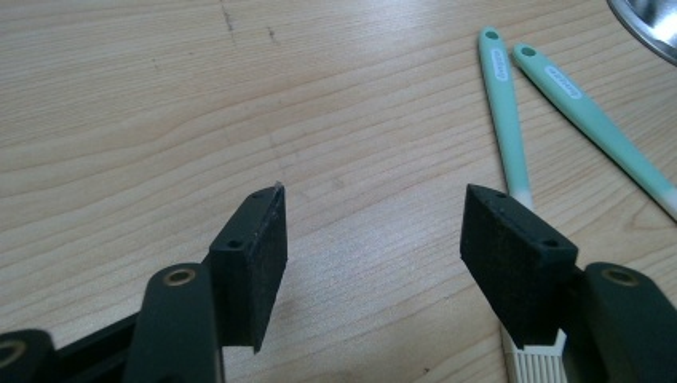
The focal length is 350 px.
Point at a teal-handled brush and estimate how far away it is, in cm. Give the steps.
Position in the image: (505, 120)
Endpoints: (492, 122), (518, 116)
Span in the image = √((518 - 492)² + (122 - 116)²) = 27 px
Real span ≈ 1.3 cm
Depth = focal length · real span / span in the image = 350 · 1.3 / 27 = 16.9 cm
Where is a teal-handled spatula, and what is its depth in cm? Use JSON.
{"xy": [593, 117], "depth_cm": 17.2}
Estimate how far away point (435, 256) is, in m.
0.141
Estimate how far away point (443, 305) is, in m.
0.133
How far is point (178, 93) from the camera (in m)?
0.169
